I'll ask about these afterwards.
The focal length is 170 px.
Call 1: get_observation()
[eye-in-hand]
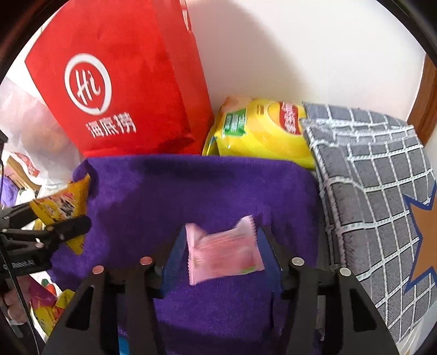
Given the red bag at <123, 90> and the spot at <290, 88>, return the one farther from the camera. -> the spot at <290, 88>
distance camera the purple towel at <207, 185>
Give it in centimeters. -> 19.4 centimeters
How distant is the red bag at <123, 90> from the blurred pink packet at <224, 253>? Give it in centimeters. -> 18.6 centimeters
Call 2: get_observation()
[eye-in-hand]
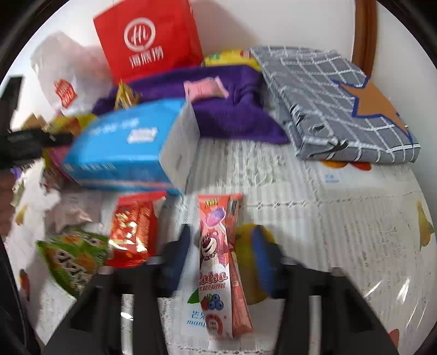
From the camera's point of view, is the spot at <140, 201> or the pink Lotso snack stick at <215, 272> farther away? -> the spot at <140, 201>
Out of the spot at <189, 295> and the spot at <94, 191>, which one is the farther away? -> the spot at <94, 191>
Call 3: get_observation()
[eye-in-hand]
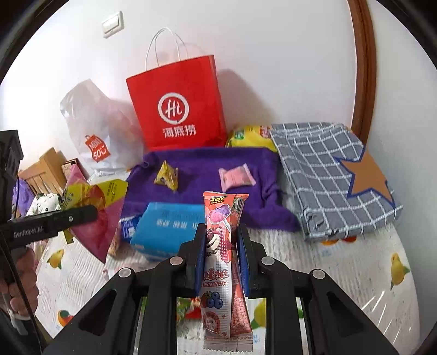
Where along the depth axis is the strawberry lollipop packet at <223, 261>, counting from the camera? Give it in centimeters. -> 9.2 centimeters
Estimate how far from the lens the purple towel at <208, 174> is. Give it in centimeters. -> 39.9 centimeters
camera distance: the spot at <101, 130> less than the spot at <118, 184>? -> no
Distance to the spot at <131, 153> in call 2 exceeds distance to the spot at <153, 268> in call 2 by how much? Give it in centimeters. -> 4.3 centimeters
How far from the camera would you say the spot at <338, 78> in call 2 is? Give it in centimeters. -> 23.0 centimeters
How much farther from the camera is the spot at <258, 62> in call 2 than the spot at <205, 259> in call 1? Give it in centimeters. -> 8.4 centimeters
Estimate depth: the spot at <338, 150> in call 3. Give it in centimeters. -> 35.0 centimeters
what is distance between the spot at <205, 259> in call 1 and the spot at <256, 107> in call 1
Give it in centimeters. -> 19.6 centimeters
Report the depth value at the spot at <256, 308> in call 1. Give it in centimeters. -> 11.9 centimeters
